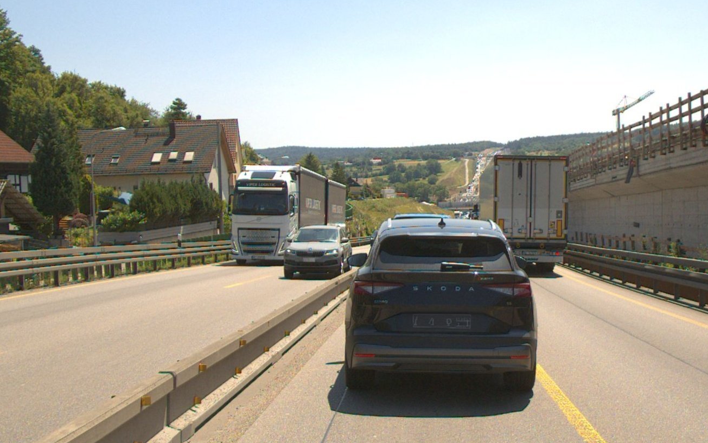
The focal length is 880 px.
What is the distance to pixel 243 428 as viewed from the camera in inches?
271

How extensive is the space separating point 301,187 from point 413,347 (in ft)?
105

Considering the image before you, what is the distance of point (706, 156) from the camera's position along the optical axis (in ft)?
89.2

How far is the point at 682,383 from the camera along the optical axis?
864cm

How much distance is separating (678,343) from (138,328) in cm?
808

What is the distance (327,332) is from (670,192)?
26.0 metres

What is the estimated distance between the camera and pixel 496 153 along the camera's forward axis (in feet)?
98.8

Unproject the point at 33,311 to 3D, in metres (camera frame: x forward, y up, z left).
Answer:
(16.59, -1.58, 5.86)

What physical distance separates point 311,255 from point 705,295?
12.4 metres

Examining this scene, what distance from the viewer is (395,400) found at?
779 centimetres

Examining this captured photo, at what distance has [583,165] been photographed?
49393 millimetres

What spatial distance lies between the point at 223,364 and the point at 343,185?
151 ft

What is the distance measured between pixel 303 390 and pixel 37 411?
2317 mm

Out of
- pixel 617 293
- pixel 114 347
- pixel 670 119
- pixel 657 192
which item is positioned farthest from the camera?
pixel 657 192

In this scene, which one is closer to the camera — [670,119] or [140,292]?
[140,292]

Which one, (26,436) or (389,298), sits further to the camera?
(389,298)

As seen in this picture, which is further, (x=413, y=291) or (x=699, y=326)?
(x=699, y=326)

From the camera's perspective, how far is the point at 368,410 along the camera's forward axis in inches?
293

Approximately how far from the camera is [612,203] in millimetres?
47118

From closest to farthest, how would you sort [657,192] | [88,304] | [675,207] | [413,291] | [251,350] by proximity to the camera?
[413,291] < [251,350] < [88,304] < [675,207] < [657,192]

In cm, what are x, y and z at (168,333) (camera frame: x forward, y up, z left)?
(1317, -158, 272)

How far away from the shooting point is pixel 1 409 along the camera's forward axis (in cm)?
767

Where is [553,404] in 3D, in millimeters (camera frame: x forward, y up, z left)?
(7621, -1538, -1764)
